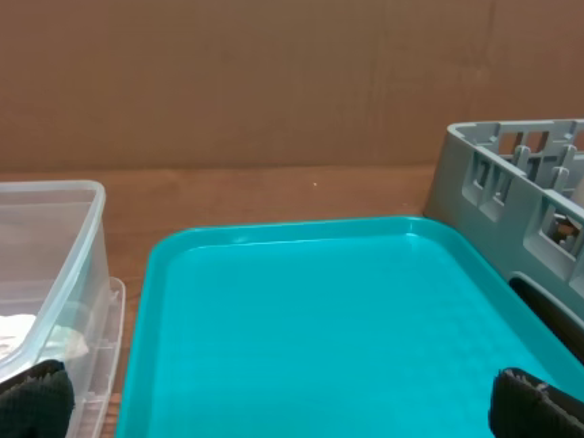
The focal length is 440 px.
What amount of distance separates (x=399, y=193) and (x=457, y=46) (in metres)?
0.20

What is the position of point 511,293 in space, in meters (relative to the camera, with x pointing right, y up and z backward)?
(0.181, -0.062, -0.364)

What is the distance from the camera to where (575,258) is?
1.039ft

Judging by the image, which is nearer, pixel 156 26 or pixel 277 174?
pixel 156 26

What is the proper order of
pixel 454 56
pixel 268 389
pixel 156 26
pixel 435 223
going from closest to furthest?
pixel 268 389, pixel 435 223, pixel 156 26, pixel 454 56

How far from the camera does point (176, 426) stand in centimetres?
26.2

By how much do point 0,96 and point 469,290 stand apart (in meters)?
0.59

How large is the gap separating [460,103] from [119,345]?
0.53 m

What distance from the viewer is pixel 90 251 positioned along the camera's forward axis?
25.9cm

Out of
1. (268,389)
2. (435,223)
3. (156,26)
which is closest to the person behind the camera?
(268,389)

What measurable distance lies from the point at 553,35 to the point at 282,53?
0.35 meters

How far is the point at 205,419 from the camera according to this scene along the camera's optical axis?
0.880 ft

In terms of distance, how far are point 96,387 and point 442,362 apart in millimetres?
237

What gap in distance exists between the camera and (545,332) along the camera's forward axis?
1.072ft

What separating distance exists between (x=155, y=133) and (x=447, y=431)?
1.616 feet

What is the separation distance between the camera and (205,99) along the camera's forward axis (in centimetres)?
57.4

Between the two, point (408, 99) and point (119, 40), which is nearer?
point (119, 40)

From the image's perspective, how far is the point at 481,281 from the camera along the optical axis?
1.286 ft

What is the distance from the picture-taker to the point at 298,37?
1.801ft

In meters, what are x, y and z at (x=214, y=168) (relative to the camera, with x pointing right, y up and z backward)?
(-0.108, 0.070, -0.616)

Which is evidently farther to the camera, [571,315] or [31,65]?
[31,65]

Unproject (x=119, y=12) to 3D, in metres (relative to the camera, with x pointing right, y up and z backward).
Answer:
(-0.202, 0.242, -0.516)

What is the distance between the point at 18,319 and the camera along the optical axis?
0.28 metres
